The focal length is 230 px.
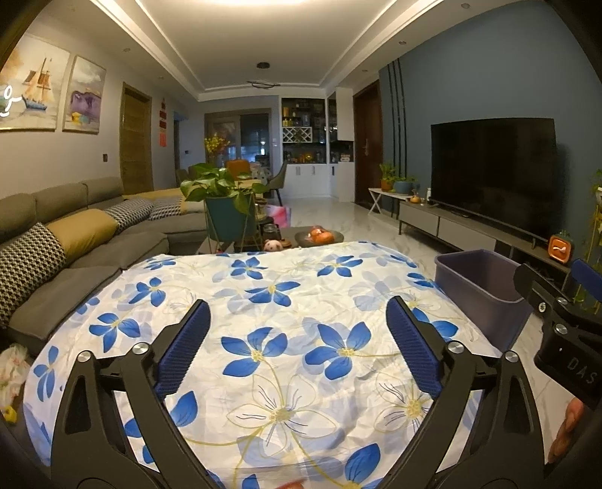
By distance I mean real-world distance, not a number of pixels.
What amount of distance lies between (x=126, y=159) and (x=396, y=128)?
3654 millimetres

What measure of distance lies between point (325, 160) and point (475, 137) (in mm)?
3745

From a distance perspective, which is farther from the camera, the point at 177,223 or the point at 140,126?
the point at 140,126

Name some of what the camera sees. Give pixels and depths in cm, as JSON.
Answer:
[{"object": "grey sofa", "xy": [133, 246], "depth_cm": 114.4}, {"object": "potted plant", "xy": [225, 203], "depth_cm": 67.7}]

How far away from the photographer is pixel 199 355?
0.257 meters

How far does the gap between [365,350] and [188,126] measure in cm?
536.6

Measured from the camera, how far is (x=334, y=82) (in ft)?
12.043

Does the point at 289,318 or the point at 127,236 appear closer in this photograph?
the point at 289,318

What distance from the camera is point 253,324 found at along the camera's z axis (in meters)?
0.320

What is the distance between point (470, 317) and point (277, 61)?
13.386 feet

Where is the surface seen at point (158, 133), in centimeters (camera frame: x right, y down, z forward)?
(-232.7, -177.0, 301.0)

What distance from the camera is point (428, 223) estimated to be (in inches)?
74.00

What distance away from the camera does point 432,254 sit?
183.0 cm

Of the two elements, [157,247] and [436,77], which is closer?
[157,247]

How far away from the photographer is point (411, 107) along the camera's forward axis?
7.471 ft

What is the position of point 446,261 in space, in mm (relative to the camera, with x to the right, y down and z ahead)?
(333, 50, 437)

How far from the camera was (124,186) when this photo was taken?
2.187 meters

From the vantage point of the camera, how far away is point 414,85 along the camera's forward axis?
2100mm
